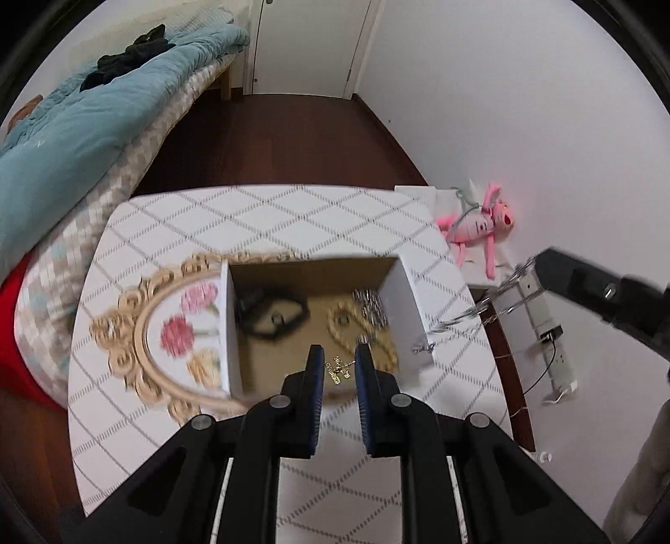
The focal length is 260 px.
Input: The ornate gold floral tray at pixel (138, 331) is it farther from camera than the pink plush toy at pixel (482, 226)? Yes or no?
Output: No.
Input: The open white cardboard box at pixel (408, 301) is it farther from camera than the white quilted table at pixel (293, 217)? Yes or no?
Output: No.
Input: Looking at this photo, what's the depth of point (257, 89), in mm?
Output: 1587mm.
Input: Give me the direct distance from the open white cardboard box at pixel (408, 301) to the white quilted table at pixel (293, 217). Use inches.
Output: 8.0in.
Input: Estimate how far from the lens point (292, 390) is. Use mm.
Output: 86mm.
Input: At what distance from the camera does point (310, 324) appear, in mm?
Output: 278mm.
